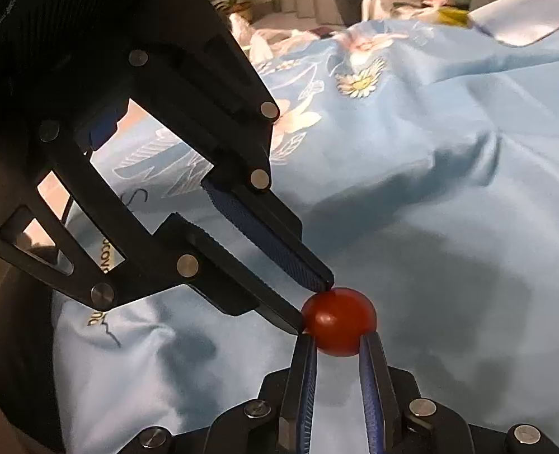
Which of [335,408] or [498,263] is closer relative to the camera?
[335,408]

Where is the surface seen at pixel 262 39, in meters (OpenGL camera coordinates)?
(-0.051, 0.404, -0.667)

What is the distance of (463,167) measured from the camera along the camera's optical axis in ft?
0.748

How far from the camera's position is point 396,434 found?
2.52 inches

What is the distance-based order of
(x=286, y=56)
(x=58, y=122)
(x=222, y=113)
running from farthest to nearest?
(x=286, y=56) → (x=222, y=113) → (x=58, y=122)

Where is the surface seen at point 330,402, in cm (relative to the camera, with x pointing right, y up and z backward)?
(2.5, -9.2, -16.3)

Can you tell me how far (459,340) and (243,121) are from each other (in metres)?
0.159

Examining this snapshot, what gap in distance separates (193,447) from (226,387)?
0.387 ft

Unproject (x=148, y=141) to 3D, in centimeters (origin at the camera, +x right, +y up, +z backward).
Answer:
(-15.5, 10.0, -37.5)

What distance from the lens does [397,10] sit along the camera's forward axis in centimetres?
54.7

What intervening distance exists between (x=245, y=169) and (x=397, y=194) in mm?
139

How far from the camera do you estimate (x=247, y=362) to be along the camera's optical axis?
18.8cm

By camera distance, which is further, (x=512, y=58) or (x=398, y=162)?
(x=512, y=58)

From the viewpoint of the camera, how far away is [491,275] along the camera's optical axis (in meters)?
0.186

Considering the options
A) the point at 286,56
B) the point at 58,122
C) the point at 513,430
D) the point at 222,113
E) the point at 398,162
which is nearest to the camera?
the point at 513,430

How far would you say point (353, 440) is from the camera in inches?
5.76

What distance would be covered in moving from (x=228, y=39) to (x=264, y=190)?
0.059 metres

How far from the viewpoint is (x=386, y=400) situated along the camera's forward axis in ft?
0.241

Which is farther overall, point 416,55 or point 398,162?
point 416,55

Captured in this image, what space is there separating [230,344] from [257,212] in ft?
0.368

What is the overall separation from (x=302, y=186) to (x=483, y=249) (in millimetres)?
144

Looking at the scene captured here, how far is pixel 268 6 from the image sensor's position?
2.056 meters

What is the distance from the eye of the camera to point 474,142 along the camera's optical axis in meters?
0.222
